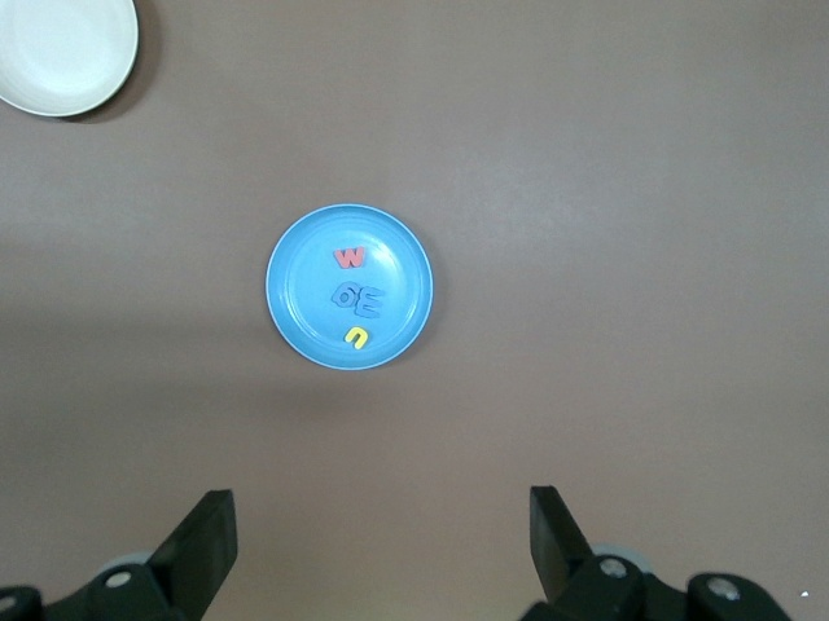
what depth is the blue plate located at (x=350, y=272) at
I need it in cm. 61.3
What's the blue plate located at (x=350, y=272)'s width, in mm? 197
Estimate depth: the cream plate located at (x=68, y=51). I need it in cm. 57.8
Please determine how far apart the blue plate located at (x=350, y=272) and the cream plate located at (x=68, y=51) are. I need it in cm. 41.5
